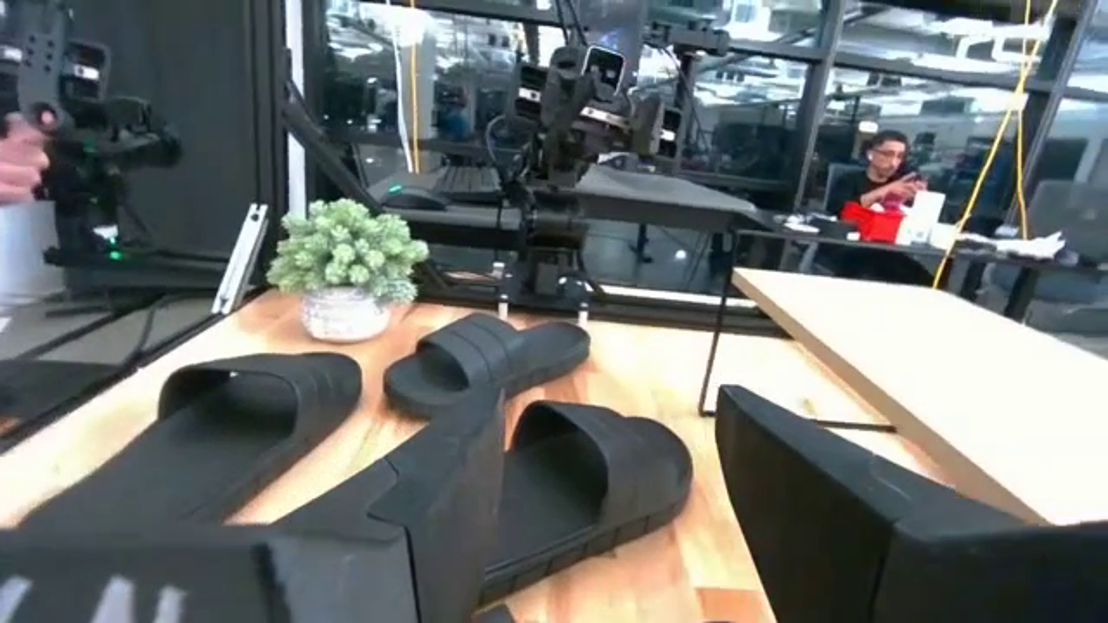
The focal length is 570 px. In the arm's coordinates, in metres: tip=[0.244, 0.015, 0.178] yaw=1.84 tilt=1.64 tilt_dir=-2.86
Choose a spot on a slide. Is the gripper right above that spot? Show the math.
Slide: at (589, 468)
Where the gripper would land: below the picture
Gap right in the picture ≈ 0.029 m
Gap up in the picture ≈ 0.233 m
Picture right, in the arm's axes = (cos(yaw), sin(yaw)) = (cos(1.84), sin(1.84)) = (-0.266, 0.964)
Picture up, in the arm's axes = (-sin(yaw), cos(yaw)) = (-0.964, -0.266)
Move = gap right × picture right + gap up × picture up = 0.029 × (-0.266, 0.964) + 0.233 × (-0.964, -0.266) = (-0.232, -0.034) m
Goal = tip + move = (0.244, 0.015) + (-0.232, -0.034) = (0.012, -0.019) m
Length of the move = √((-0.232)² + (-0.034)²) = 0.234 m
Lined up (within 0.02 m)? 0.234 ≥ 0.02, so no
